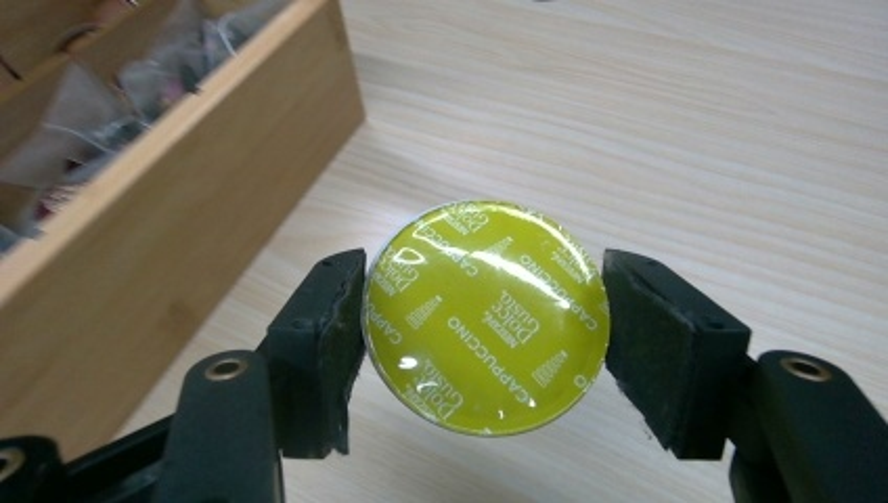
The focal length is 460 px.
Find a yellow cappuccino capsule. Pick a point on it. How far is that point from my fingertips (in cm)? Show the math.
Where the fingertips would meet: pixel (479, 277), depth ≈ 11.2 cm
Yellow cappuccino capsule: pixel (489, 319), depth ≈ 8.0 cm
Ahead = object depth - fingertip depth = 8.0 - 11.2 = -3.2 cm
Right of the fingertips ≈ -0.1 cm
Down from the fingertips ≈ 0.6 cm
Distance = sqrt(ahead^2 + right^2 + down^2) = sqrt((-3.2)^2 + (-0.1)^2 + 0.6^2) = 3.3 cm
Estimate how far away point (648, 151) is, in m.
0.240
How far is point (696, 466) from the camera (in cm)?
15.6
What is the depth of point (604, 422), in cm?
16.6
